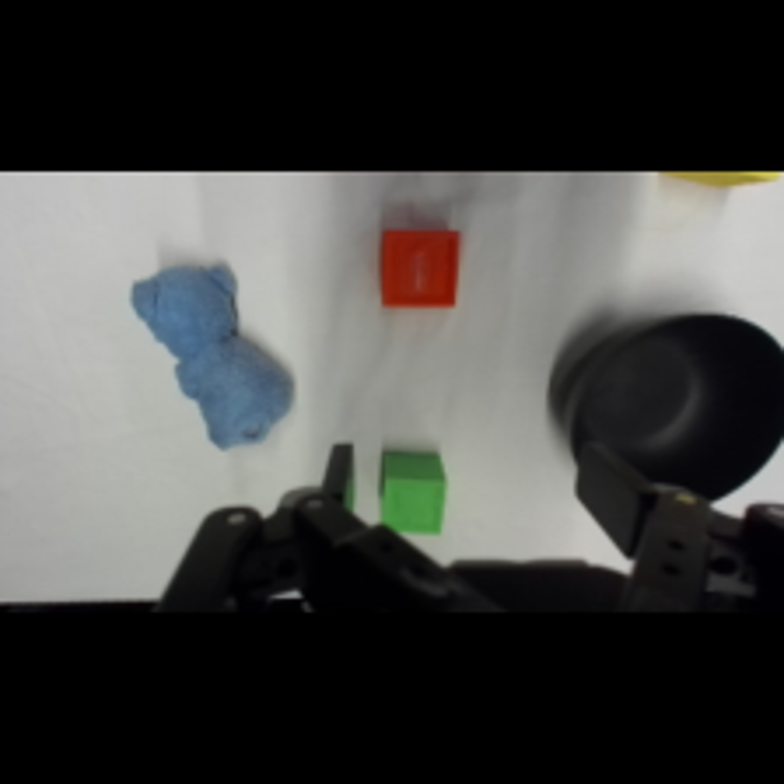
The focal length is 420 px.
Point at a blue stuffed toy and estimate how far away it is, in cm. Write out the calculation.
Pixel: (239, 393)
Edges: (171, 270), (262, 436)
Size in pixels = √((262 − 171)² + (436 − 270)²) = 189 px
Real size ≈ 14.6 cm
Distance from the camera = focal length × real size / size in pixels = 420 × 14.6 / 189 = 32.4 cm
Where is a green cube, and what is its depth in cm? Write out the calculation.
Pixel: (411, 484)
Edges: (414, 456), (414, 533)
Size in pixels = 533 − 456 = 77 px
Real size ≈ 7.0 cm
Distance from the camera = focal length × real size / size in pixels = 420 × 7.0 / 77 = 38.2 cm
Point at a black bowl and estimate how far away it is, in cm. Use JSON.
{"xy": [694, 404], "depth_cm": 39.0}
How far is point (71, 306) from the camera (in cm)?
37.2
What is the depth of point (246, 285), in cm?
36.5
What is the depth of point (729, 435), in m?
0.37
